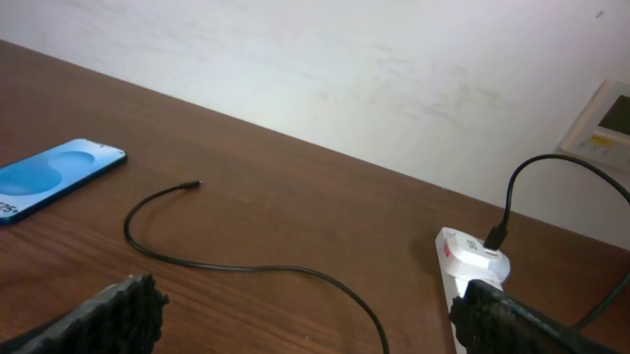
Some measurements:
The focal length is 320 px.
1. On which side, left or right, of the fingers is the phone @ (40, 178)?
left
2. How far forward is the phone @ (40, 178), measured from the fingertips along where the gripper points in inches? Leave out the unit.
9.1
